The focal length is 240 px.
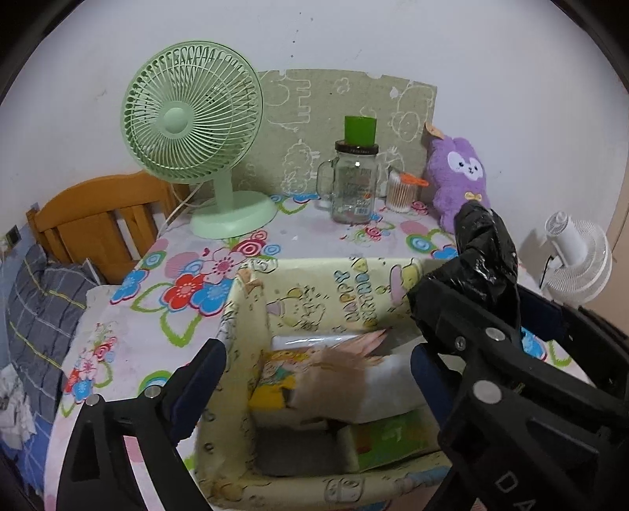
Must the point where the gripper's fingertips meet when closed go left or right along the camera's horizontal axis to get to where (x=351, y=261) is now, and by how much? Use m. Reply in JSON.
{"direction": "right", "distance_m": 0.026}

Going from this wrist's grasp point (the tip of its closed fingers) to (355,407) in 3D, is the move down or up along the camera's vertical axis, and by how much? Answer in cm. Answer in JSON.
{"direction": "down", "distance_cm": 4.3}

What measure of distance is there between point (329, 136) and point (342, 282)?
0.396 m

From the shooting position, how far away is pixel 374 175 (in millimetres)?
377

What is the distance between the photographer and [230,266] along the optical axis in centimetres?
33.2

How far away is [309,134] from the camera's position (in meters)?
0.447

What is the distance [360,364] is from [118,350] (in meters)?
0.280

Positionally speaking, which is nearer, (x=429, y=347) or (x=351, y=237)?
(x=429, y=347)

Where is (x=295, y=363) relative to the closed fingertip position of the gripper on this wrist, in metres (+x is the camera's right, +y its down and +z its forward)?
(-0.016, 0.032, 0.044)

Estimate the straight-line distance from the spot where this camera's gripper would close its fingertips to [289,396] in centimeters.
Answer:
4.5

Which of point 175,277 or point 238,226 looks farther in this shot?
point 238,226

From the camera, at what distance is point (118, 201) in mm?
476

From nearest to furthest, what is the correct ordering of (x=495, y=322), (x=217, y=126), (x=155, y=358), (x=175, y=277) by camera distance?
(x=495, y=322), (x=155, y=358), (x=217, y=126), (x=175, y=277)

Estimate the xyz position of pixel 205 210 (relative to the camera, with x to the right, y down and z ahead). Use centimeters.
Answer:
(-21.7, -12.5, 42.5)

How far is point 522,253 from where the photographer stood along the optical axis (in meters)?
0.618

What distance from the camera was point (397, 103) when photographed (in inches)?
15.35

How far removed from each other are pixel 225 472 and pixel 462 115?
66.0 centimetres

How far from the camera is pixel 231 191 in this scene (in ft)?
1.349

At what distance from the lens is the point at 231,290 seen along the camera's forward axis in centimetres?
15.4

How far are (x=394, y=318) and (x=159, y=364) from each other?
248 mm

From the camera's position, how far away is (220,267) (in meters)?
0.331

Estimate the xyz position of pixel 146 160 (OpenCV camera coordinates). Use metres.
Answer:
(-0.253, -0.169, 0.263)

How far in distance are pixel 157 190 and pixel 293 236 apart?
1.244ft

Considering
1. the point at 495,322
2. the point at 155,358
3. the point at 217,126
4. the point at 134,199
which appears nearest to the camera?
the point at 495,322

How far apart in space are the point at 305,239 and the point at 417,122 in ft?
1.184

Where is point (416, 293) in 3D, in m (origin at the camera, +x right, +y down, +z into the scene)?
(0.047, 0.009, 0.109)
